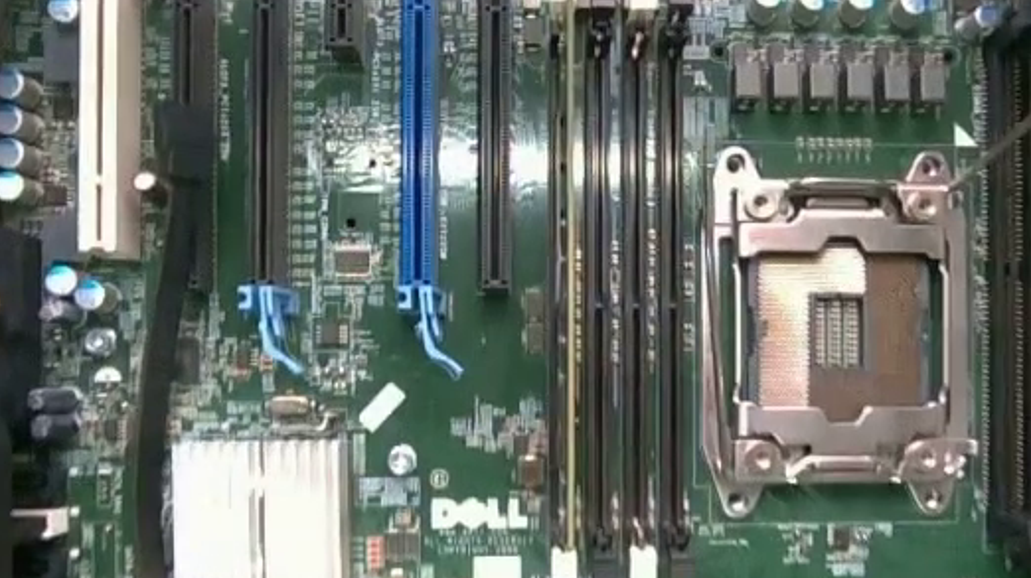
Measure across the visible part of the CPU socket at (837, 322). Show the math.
Actual size ≈ 8.4 cm
Opposite edges: (836, 181), (839, 483)
Size in pixels = √((839 - 836)² + (483 - 181)²) = 302 px
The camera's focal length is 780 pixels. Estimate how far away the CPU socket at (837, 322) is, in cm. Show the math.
Depth = focal length · actual size / size in pixels = 780 · 8.4 / 302 = 21.7 cm
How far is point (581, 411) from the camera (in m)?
0.214
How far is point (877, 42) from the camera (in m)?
0.220
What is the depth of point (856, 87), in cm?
21.3
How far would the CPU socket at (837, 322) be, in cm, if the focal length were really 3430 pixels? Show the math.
Depth = focal length · actual size / size in pixels = 3430 · 8.4 / 302 = 95.4 cm
